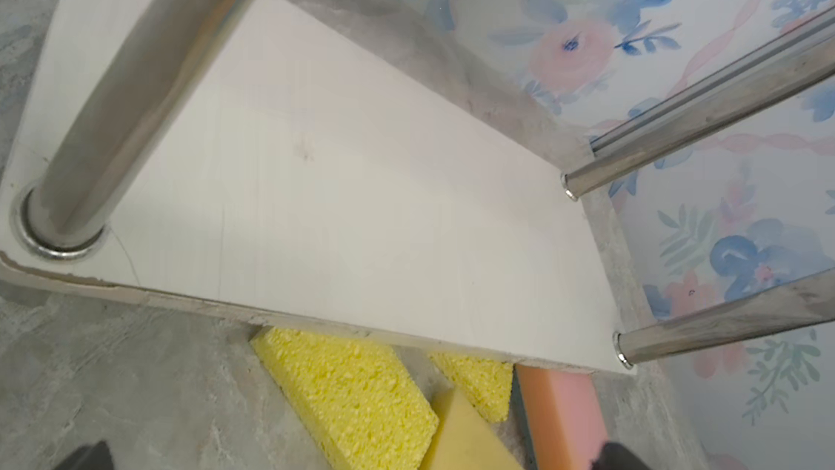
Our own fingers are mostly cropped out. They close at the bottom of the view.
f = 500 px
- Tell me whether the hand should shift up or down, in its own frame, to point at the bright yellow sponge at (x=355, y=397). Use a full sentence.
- To aim directly at the bright yellow sponge at (x=355, y=397), the end effector must shift, in its own frame, down.
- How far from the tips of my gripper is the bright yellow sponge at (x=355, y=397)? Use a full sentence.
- The straight-line distance between the gripper tips and the bright yellow sponge at (x=355, y=397) is 207 millimetres.
